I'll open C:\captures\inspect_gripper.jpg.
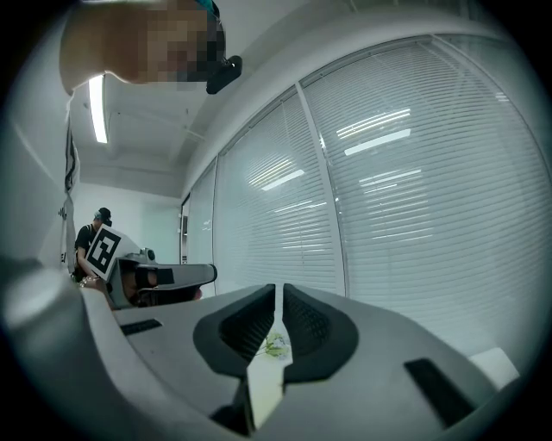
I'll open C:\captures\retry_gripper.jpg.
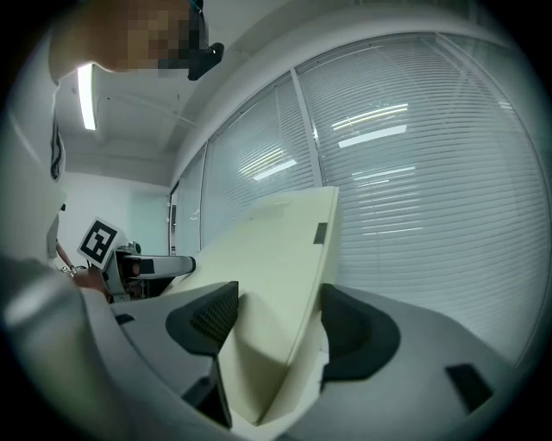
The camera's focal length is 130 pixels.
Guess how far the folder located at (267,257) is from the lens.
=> ~11.4 centimetres
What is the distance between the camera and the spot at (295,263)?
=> ~10.0 centimetres
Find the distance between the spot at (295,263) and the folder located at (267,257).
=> ~2.7 centimetres
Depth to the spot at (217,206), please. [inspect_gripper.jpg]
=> ~116.1 centimetres
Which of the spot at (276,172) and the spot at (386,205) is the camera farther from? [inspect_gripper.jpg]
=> the spot at (276,172)
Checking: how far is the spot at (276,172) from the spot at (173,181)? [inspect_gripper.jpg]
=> ~313.6 centimetres
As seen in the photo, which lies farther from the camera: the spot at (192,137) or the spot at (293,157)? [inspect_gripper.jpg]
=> the spot at (192,137)
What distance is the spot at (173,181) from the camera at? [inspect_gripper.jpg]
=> ~256.6 centimetres
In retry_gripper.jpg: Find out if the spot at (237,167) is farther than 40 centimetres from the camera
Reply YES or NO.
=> YES
